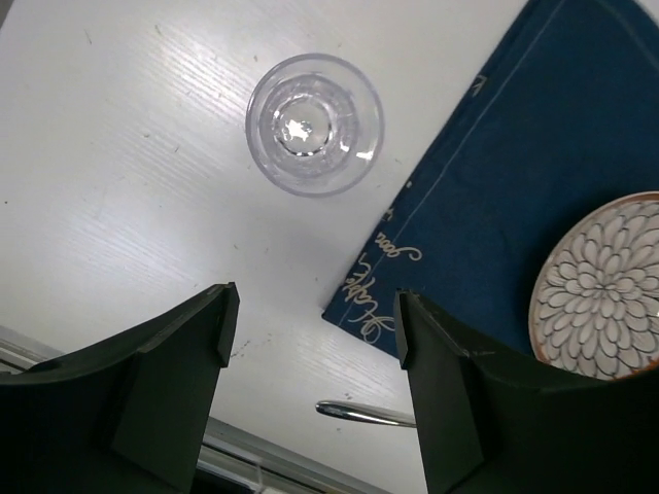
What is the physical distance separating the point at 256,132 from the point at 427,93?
15.8cm

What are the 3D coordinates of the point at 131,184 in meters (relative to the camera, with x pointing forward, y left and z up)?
(0.317, 0.156, 0.052)

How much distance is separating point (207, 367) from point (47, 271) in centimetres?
27.9

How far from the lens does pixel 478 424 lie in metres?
0.071

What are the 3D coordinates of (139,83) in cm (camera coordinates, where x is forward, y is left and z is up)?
(29.7, 14.1, 12.4)

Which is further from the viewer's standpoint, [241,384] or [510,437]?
[241,384]

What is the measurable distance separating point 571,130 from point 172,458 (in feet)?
1.298

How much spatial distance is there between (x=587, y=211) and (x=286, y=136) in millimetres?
292

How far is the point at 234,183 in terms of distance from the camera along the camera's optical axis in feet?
1.078

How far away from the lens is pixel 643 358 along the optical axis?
0.417 metres

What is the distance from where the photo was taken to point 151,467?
0.287ft

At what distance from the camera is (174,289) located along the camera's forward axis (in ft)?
1.140

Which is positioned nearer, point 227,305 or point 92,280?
point 227,305

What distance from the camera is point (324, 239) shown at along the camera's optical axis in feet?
1.162

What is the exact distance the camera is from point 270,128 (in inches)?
12.39

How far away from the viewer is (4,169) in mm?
300

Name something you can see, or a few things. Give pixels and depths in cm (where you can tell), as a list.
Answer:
- fork handle [366,415]: 41.6 cm
- glass [314,124]

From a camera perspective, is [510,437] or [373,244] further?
[373,244]
